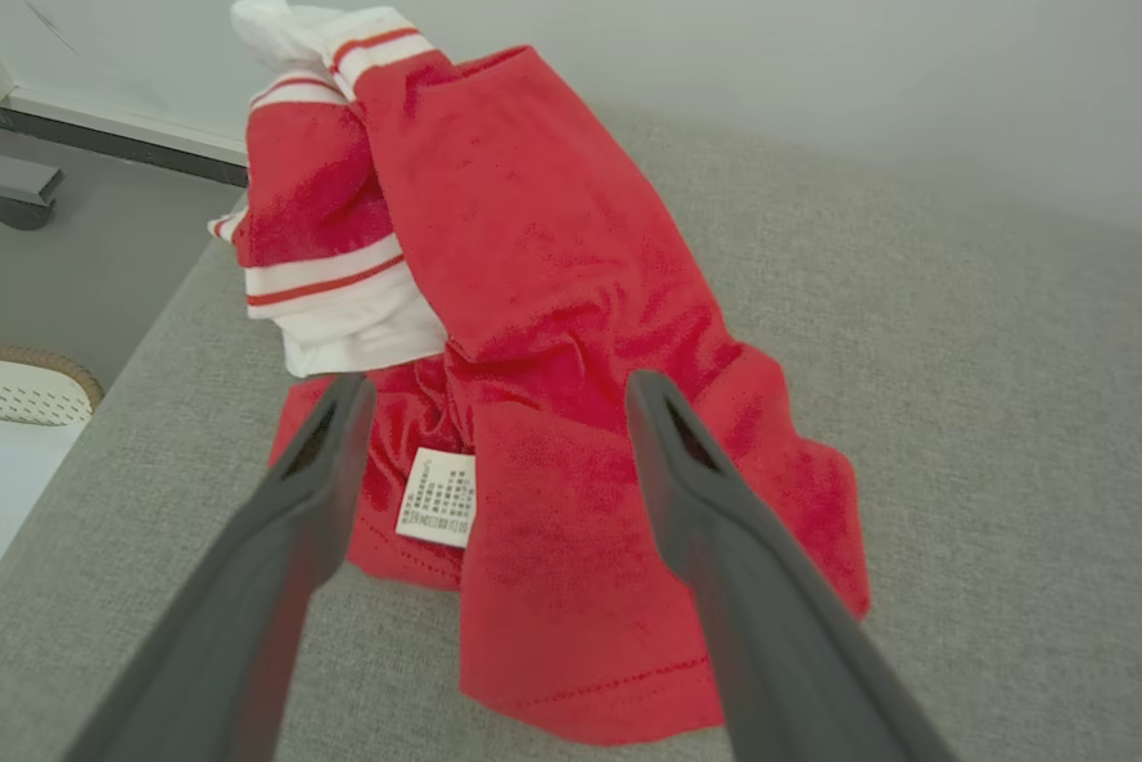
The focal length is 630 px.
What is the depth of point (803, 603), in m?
0.06
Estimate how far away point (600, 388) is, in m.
0.17
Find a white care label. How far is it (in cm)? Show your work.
Pixel: (437, 499)
Endpoints: (431, 541), (449, 453)
Size in pixels = √((449 - 431)² + (541 - 453)²) = 90 px
Real size ≈ 2.2 cm
Distance from the camera = focal length × real size / size in pixels = 630 × 2.2 / 90 = 15.4 cm
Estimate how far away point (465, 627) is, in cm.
14.5
